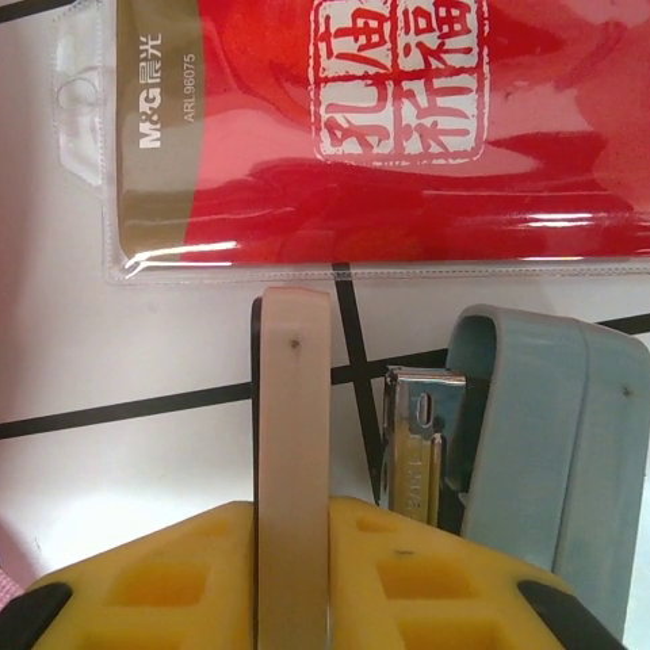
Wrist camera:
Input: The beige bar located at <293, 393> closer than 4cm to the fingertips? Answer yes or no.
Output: yes
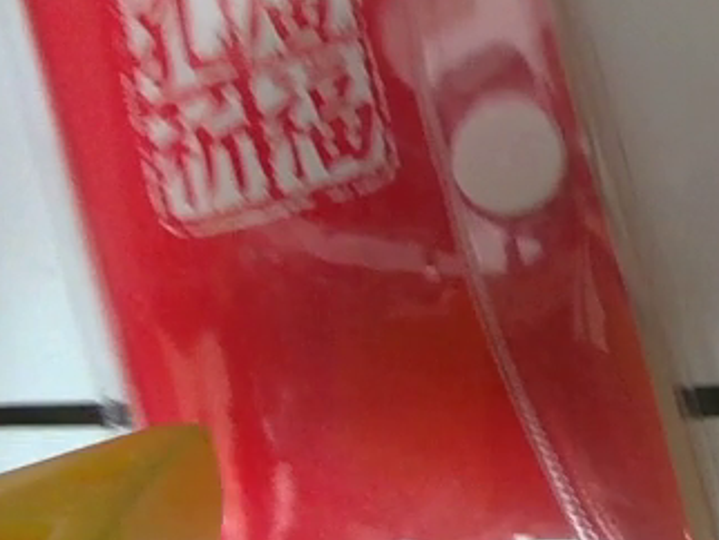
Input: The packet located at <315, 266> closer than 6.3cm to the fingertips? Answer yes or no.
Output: yes
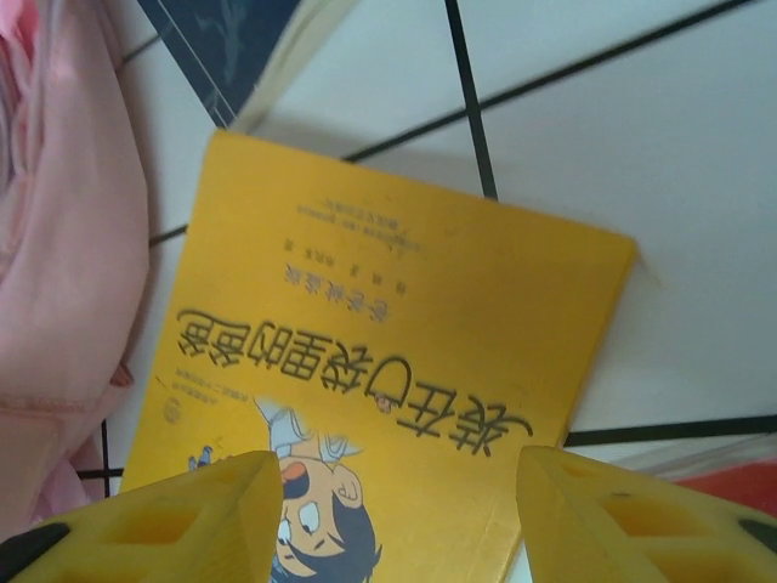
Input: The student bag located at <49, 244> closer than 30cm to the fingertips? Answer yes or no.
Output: yes
